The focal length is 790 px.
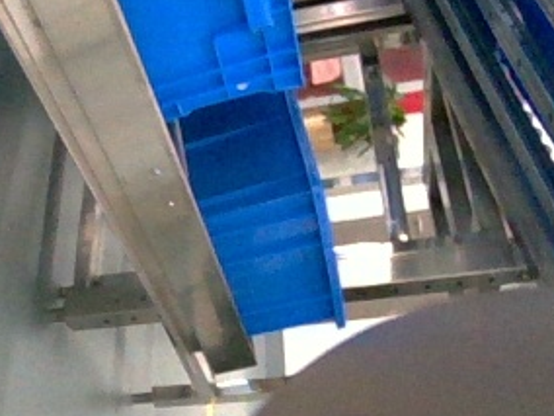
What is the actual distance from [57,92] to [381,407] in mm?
709

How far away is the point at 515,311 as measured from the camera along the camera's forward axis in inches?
3.73

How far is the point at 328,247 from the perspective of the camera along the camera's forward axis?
43.39 inches

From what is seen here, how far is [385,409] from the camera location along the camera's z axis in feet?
0.283

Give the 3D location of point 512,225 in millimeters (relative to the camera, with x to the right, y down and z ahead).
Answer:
(392, 33, 1391)

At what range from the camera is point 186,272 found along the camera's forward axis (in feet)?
3.471

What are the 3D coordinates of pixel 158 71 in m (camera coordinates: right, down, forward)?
(-0.124, -0.142, 0.823)

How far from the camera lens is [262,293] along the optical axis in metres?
1.183

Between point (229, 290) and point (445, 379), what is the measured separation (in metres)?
1.045

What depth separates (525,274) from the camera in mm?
1348

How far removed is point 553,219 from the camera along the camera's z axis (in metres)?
1.244

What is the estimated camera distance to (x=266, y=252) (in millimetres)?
1104

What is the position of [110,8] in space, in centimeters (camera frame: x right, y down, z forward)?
(-14.1, -16.7, 66.0)

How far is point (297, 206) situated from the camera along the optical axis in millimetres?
1034
